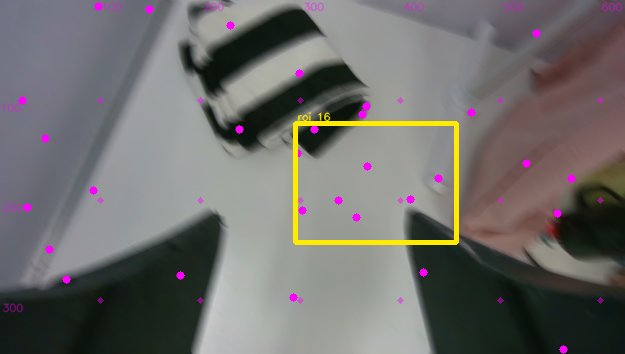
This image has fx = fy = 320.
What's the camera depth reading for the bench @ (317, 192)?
479 mm
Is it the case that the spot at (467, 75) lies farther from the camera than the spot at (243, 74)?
Yes
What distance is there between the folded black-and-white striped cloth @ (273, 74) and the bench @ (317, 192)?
186 mm
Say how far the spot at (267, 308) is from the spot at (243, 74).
330 mm
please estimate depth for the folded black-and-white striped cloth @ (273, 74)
468 mm
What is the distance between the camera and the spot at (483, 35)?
604 mm
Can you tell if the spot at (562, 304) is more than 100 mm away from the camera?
No
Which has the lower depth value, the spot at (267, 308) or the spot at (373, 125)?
The spot at (267, 308)
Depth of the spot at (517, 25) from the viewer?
599 mm
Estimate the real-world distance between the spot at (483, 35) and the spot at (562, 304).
682 mm
